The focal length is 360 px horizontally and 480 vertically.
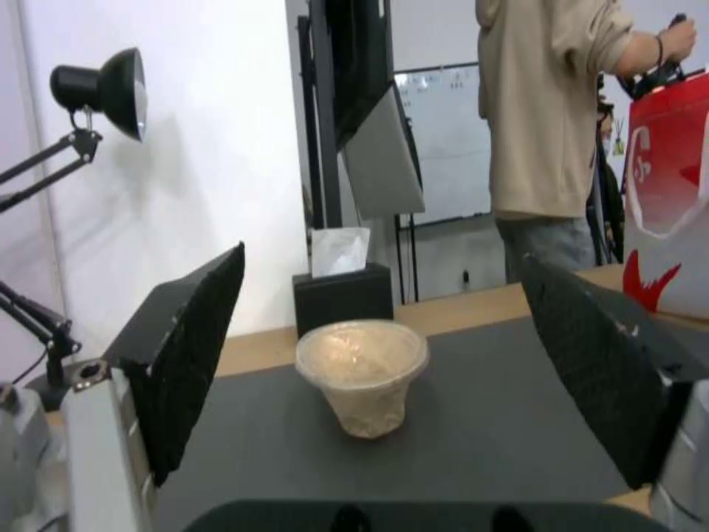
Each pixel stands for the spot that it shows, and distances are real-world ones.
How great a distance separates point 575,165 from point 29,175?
1508 mm

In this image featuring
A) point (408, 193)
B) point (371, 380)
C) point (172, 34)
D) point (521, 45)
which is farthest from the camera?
point (408, 193)

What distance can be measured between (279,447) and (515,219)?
1181 mm

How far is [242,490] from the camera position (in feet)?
1.163

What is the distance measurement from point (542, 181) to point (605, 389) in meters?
1.311

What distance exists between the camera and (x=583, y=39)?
1048 millimetres

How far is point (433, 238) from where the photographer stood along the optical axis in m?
3.283

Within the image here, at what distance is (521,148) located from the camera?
49.17 inches

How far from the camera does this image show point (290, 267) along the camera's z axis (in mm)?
858

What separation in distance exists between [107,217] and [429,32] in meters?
2.940

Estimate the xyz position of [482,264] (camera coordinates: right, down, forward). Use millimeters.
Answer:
(1202, -31, 3349)

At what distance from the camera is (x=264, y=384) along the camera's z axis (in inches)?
22.31

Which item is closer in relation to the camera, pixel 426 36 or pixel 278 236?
pixel 278 236

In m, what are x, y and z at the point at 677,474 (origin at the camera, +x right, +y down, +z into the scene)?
(0.065, 0.031, 0.071)

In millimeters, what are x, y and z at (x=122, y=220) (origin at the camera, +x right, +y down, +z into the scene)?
(-521, -82, 798)

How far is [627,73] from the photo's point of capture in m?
1.037

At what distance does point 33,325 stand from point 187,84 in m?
0.466

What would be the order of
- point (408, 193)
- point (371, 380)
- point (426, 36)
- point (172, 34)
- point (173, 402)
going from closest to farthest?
point (173, 402), point (371, 380), point (172, 34), point (408, 193), point (426, 36)

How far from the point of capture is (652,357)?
7.7cm

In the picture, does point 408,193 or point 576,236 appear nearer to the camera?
point 576,236

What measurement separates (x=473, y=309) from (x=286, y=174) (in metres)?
0.486

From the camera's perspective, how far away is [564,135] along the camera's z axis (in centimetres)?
119.2

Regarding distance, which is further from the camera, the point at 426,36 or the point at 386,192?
the point at 426,36
